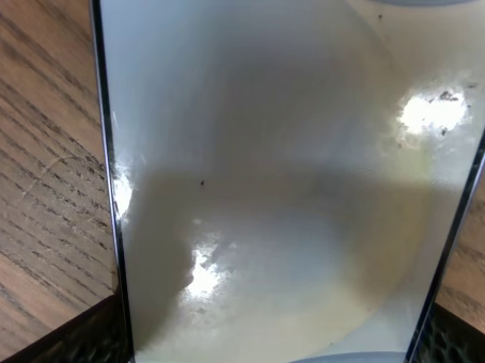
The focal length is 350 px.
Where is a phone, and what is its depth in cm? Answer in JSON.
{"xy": [276, 192], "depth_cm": 7.8}
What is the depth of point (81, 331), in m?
0.075
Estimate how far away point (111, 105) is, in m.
0.072
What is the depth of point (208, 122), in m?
0.072
